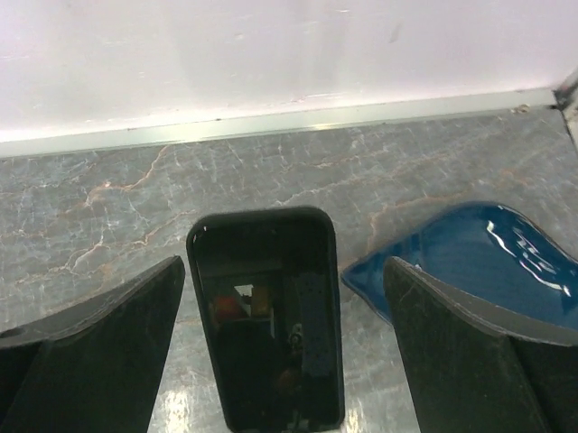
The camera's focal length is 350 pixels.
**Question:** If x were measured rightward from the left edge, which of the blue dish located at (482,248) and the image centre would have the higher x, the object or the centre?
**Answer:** The object

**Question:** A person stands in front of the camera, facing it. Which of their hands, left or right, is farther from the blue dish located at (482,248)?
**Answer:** Right

